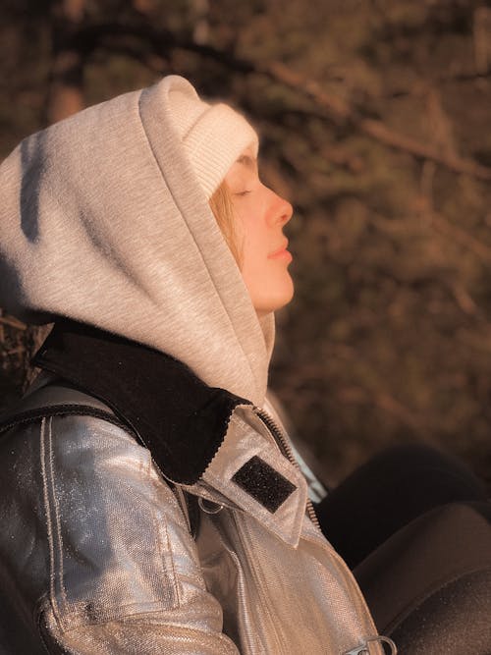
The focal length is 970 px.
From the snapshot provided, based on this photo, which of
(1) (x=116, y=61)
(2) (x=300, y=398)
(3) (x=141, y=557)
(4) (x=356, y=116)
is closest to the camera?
(3) (x=141, y=557)

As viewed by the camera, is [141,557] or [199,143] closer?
[141,557]

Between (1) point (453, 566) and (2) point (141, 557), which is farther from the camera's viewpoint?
(1) point (453, 566)

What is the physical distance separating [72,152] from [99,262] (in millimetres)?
206

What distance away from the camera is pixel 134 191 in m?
1.55

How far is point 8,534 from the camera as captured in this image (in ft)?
4.39

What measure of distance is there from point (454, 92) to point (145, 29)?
2.45 metres

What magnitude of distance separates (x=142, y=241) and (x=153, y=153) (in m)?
0.15

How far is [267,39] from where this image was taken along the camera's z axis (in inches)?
209

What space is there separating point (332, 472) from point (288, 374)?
124cm

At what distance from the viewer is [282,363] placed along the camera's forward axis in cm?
591

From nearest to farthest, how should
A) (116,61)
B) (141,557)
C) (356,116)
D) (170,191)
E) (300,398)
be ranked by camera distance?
(141,557) < (170,191) < (356,116) < (116,61) < (300,398)

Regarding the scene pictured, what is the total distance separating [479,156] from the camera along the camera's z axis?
6.11 m

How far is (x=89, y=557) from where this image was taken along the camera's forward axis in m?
1.25

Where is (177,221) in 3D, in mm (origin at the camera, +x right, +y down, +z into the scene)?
(-109, -169, 1550)

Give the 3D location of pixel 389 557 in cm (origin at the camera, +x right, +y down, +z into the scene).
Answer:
(28, 45, 189)

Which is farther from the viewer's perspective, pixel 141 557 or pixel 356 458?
pixel 356 458

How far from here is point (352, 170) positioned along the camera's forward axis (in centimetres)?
514

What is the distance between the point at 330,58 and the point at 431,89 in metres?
0.91

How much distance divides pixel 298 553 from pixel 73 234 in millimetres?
618

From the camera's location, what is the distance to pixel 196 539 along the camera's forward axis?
1445mm

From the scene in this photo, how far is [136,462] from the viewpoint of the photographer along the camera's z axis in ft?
4.50

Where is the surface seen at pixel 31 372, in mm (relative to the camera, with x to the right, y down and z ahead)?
(-469, 99, 2133)
